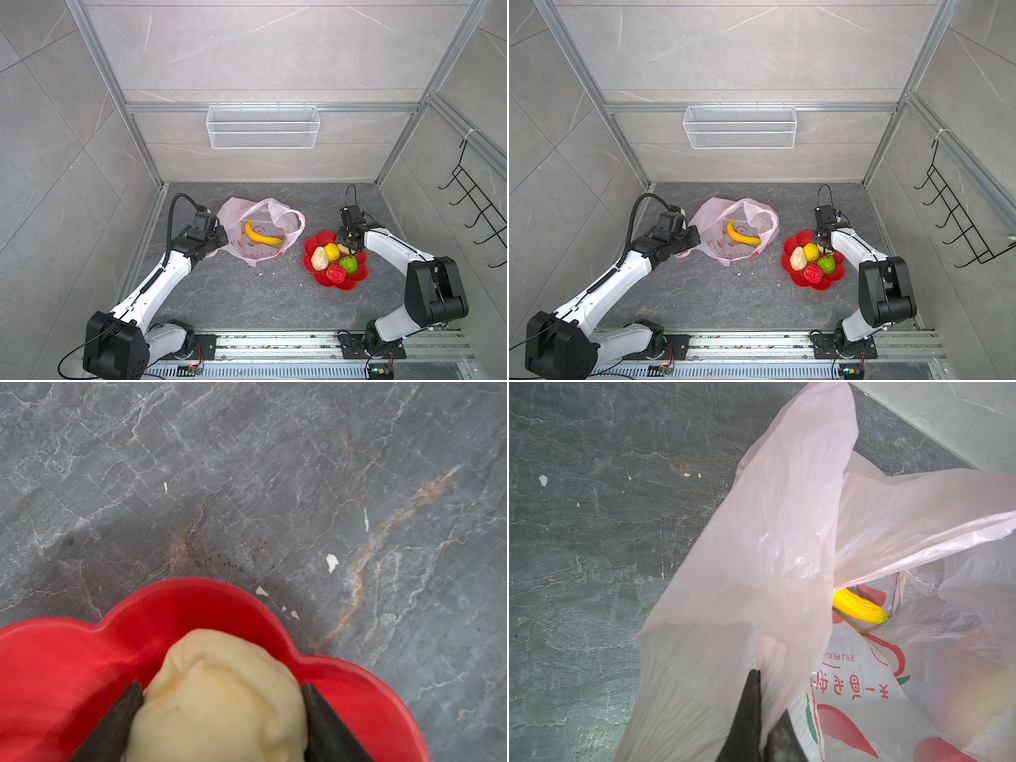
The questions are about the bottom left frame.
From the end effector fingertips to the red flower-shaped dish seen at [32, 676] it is 9cm.
